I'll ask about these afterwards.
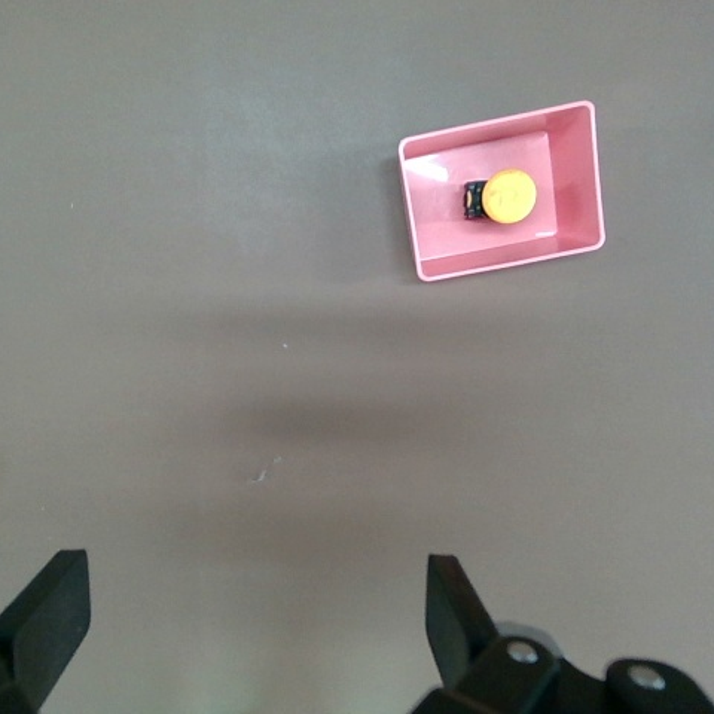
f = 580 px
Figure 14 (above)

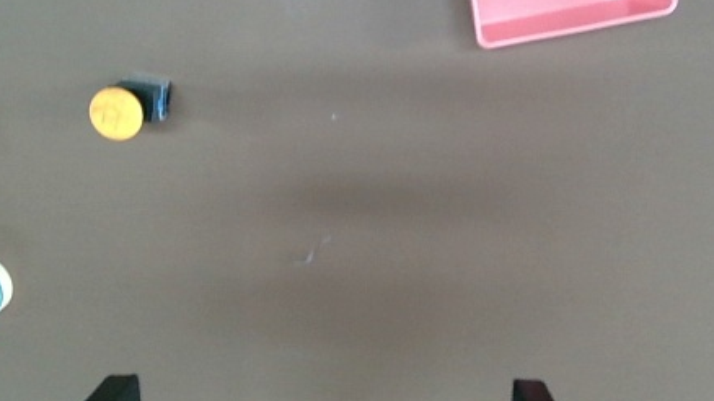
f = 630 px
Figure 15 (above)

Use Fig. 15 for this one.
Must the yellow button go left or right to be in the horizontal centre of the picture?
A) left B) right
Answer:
B)
